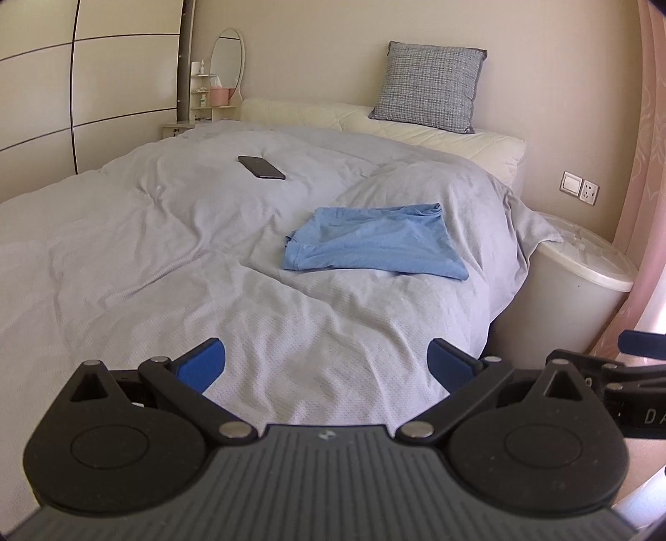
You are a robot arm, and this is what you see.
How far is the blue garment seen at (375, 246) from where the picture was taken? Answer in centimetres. Maybe 52.6 centimetres.
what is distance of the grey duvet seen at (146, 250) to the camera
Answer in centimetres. Somewhere near 51.5 centimetres.
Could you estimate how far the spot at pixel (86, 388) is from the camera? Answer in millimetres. Depth: 69 millimetres.
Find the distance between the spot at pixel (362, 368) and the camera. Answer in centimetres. Close to 31.3 centimetres.
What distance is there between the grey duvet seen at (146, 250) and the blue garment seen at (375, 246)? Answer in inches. 16.4 inches or so.
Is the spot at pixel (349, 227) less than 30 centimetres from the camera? no
